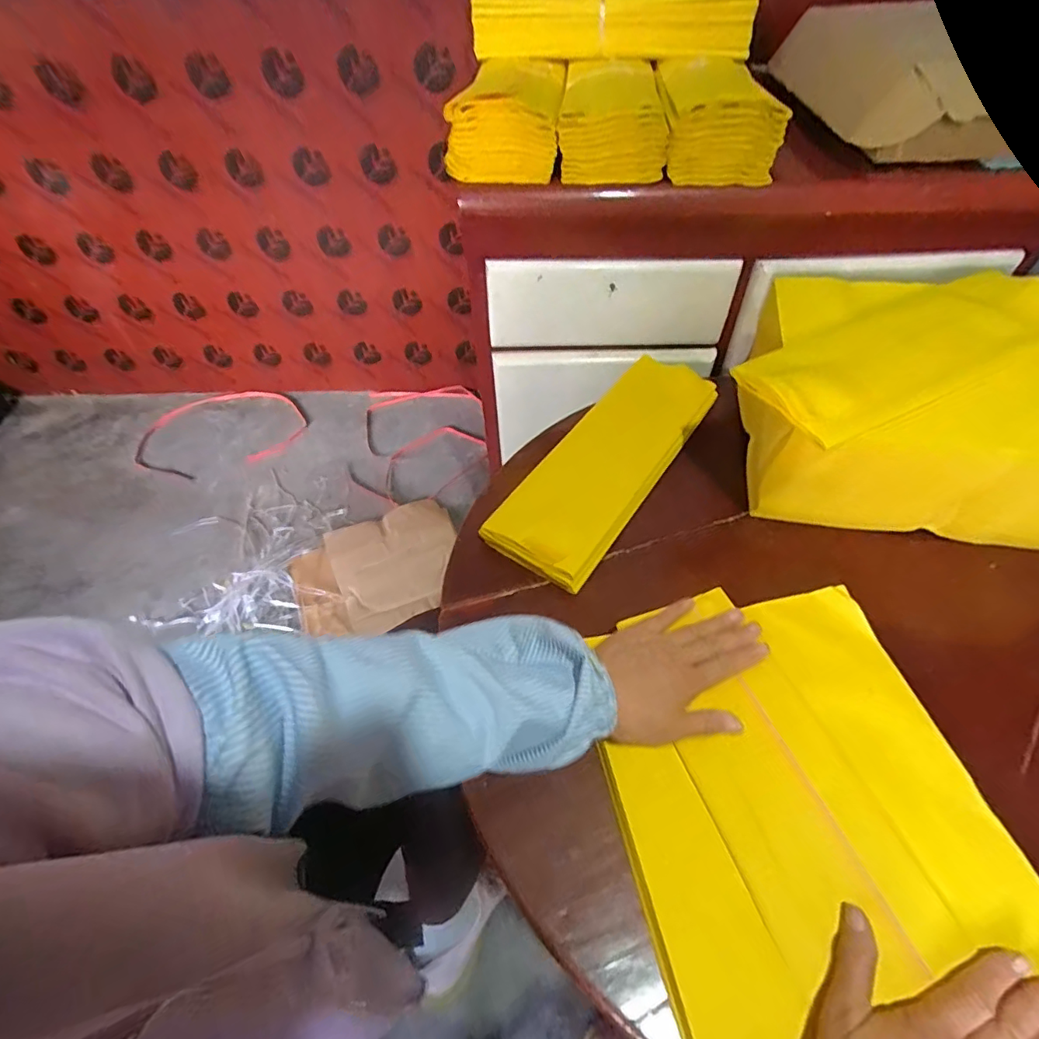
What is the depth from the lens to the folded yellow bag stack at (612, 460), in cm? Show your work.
Opposite edges: (680, 365), (531, 571)
Actual size parallel to the image plane: about 29.7 cm
Apparent size = sqrt((680 - 531)^2 + (571 - 365)^2) = 254 px
Focal length: about 530 px
Distance = focal length * actual size / apparent size = 530 * 29.7 / 254 = 62.0 cm
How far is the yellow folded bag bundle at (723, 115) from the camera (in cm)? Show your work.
Opposite edges: (665, 116), (792, 116)
Actual size parallel to the image plane: about 15.4 cm
Apparent size = 792 - 665 = 127 px
Distance = focal length * actual size / apparent size = 530 * 15.4 / 127 = 64.3 cm
